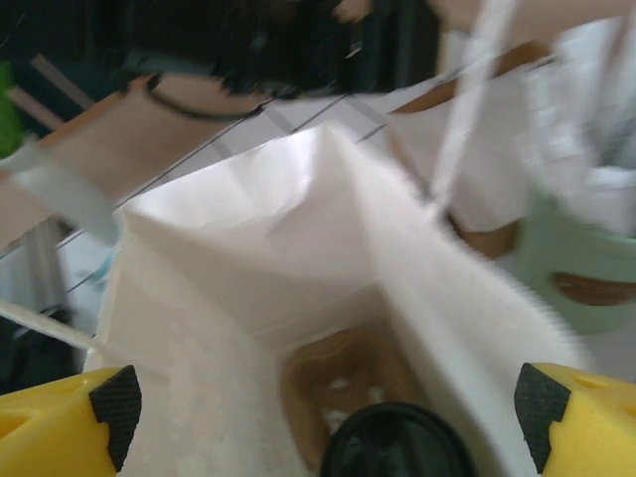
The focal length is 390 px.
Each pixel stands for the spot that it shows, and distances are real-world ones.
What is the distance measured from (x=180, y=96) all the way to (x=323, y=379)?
529 millimetres

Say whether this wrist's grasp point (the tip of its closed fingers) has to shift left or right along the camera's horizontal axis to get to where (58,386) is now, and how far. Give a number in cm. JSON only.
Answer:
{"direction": "left", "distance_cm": 5.5}

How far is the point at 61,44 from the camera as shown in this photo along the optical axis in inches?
6.89

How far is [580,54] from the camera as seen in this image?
0.747 feet

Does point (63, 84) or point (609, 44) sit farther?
point (63, 84)

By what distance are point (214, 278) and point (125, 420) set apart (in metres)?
0.137

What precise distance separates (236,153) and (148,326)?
0.466m

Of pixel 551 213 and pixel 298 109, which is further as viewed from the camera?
pixel 298 109

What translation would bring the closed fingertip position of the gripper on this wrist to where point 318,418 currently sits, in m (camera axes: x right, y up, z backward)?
(-0.001, -0.115, -0.239)

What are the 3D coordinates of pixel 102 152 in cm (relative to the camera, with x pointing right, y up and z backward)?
(-35.4, 14.9, -64.2)

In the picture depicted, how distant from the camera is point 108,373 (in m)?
0.086

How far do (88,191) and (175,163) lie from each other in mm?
158

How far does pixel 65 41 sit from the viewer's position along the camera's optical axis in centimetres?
17.5

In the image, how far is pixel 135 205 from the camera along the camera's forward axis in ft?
0.573

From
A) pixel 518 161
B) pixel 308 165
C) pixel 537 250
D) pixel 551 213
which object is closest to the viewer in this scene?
pixel 308 165

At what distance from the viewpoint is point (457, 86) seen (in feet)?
1.588

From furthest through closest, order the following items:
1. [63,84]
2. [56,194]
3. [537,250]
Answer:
[63,84]
[56,194]
[537,250]

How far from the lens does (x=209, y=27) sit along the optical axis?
203 millimetres

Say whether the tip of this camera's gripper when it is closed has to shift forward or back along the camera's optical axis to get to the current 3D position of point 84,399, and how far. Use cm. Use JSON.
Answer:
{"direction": "back", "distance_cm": 1.8}

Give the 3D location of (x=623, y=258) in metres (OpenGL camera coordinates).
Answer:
(0.182, -0.010, -0.231)

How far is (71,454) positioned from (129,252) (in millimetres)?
119

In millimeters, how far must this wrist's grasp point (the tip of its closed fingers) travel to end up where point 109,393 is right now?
47

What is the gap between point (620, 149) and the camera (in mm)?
264

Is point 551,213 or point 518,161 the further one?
point 518,161

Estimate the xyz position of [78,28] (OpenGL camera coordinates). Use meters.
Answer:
(-0.107, 0.096, -0.173)

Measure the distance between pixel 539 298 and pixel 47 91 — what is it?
66.5cm

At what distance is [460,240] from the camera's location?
0.401 meters
